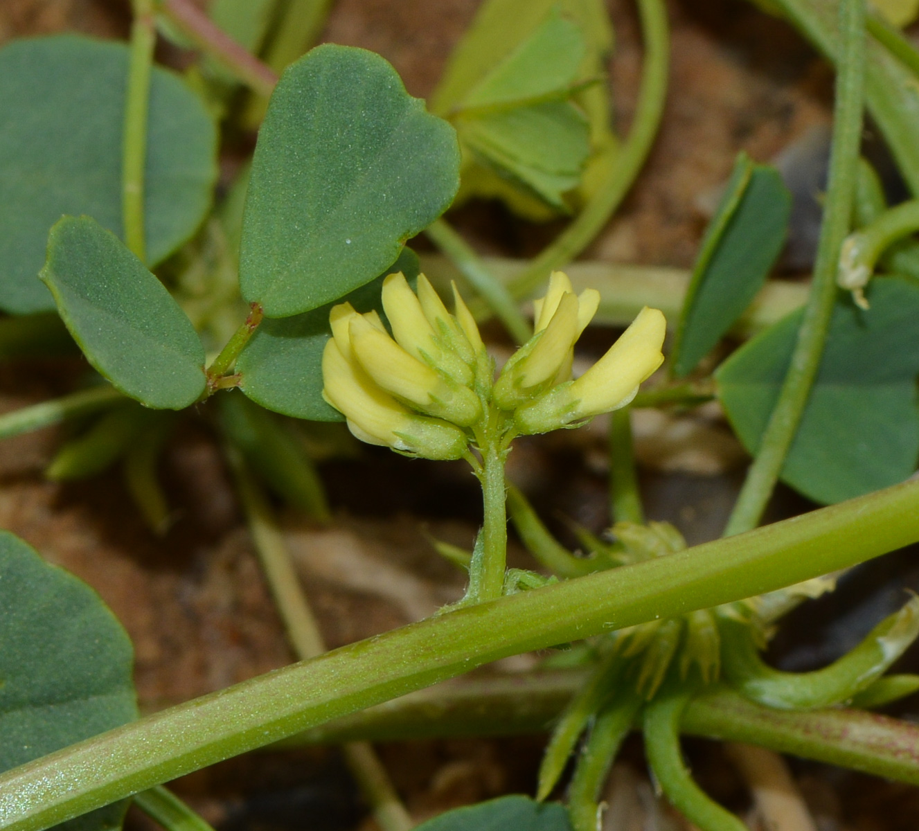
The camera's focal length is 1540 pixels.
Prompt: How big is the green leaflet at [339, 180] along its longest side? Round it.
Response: Approx. 1 cm

